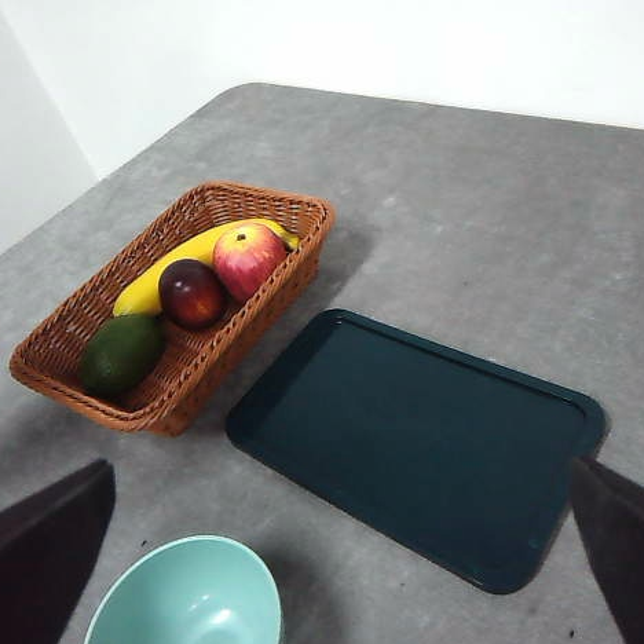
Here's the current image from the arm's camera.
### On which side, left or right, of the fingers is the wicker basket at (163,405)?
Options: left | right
left

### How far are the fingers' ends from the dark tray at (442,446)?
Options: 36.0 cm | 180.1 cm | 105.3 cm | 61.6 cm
36.0 cm

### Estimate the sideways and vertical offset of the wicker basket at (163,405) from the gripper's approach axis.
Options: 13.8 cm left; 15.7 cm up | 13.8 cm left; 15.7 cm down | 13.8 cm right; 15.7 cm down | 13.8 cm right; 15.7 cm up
13.8 cm left; 15.7 cm down

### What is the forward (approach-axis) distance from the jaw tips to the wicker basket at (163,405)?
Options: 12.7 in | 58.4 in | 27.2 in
12.7 in

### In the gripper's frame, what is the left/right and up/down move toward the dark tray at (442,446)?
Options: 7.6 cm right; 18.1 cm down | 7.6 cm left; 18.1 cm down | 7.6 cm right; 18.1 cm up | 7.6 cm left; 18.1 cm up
7.6 cm right; 18.1 cm down

